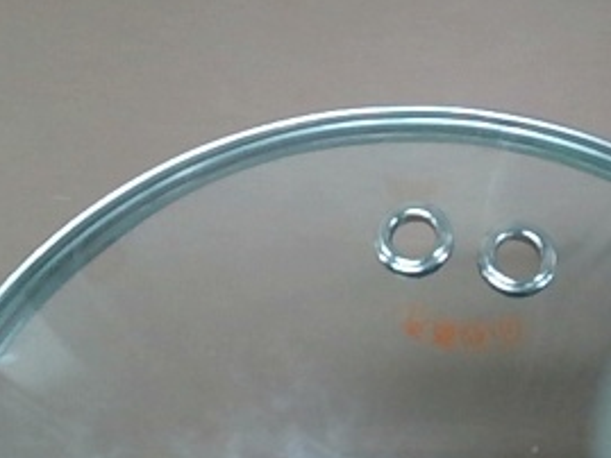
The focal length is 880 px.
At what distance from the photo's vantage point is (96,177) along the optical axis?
47.3 cm

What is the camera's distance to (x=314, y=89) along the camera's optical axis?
0.45 m

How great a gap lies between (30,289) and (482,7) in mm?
282

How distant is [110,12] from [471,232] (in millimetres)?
305

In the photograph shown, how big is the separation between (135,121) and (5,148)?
7.2 centimetres

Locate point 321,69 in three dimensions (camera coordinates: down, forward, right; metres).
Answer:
(-0.078, 0.444, 0.009)

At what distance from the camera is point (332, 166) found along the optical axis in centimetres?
21.5

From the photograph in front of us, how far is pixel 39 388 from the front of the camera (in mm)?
216

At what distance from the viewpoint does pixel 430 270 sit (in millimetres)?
234

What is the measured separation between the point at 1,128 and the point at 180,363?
30.5 centimetres

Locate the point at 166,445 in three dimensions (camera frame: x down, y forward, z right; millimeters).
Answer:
(54, 220, -34)

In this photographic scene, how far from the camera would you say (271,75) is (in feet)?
1.48

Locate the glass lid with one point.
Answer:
(273, 368)

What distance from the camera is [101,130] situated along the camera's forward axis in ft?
1.55

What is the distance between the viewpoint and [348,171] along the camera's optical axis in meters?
0.21
